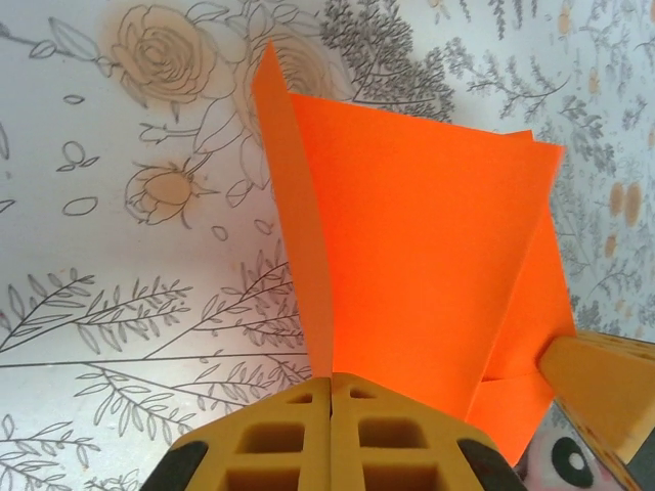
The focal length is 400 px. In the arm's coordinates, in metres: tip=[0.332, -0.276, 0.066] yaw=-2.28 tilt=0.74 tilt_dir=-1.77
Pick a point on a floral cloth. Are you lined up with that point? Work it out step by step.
Floral cloth: at (148, 316)
Going straight down, the gripper lands at: (230, 336)
Error right in the image ≈ -0.026 m
Error up in the image ≈ 0.012 m
Image right, in the arm's axes = (cos(yaw), sin(yaw)) = (cos(-2.28), sin(-2.28)) = (-0.651, -0.759)
Image up, in the arm's axes = (-sin(yaw), cos(yaw)) = (0.759, -0.651)
Move = error right * image right + error up * image up = -0.026 * (-0.651, -0.759) + 0.012 * (0.759, -0.651) = (0.026, 0.012) m
Target = tip + move = (0.332, -0.276) + (0.026, 0.012) = (0.358, -0.264) m
Distance to move = sqrt(0.026^2 + 0.012^2) = 0.029 m
Lined up (within 0.02 m)? 0.029 >= 0.02, so no
